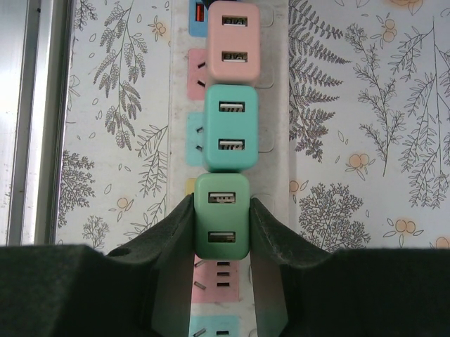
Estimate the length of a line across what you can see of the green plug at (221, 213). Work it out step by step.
Physical size: about 3.9 cm
Opposite edges: (221, 173), (221, 260)
Size in the image = 260 - 173 = 87 px
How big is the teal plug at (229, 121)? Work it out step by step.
Physical size: about 4.1 cm
Opposite edges: (229, 85), (229, 170)
Size in the image = 170 - 85 = 85 px
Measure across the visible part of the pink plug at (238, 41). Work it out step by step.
Physical size: about 2.5 cm
Opposite edges: (207, 40), (259, 43)
Size in the image = sqrt((259 - 207)^2 + (43 - 40)^2) = 52 px
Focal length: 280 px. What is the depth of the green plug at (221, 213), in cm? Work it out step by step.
Depth = focal length * physical size / size in the image = 280 * 3.9 / 87 = 12.6 cm
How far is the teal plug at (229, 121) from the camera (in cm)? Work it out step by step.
Depth = focal length * physical size / size in the image = 280 * 4.1 / 85 = 13.5 cm
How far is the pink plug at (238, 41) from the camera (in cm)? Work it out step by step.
Depth = focal length * physical size / size in the image = 280 * 2.5 / 52 = 13.5 cm
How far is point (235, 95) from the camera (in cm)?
13.0
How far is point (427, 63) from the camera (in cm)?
22.1
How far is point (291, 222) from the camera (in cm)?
20.5
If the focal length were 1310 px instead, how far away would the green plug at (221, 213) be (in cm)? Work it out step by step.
Depth = focal length * physical size / size in the image = 1310 * 3.9 / 87 = 58.7 cm
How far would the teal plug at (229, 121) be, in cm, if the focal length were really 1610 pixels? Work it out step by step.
Depth = focal length * physical size / size in the image = 1610 * 4.1 / 85 = 77.7 cm
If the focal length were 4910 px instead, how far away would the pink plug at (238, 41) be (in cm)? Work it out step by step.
Depth = focal length * physical size / size in the image = 4910 * 2.5 / 52 = 236.1 cm
